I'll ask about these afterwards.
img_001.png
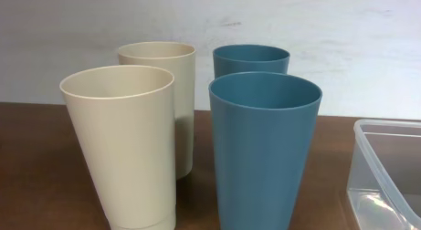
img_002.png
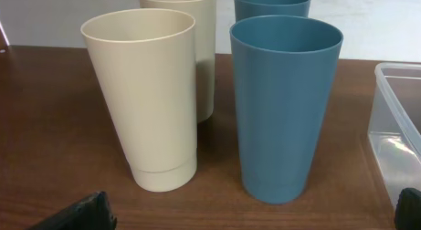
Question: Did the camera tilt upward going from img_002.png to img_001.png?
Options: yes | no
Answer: yes

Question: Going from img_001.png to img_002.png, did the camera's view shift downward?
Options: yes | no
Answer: yes

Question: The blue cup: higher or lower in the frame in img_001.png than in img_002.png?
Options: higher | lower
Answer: lower

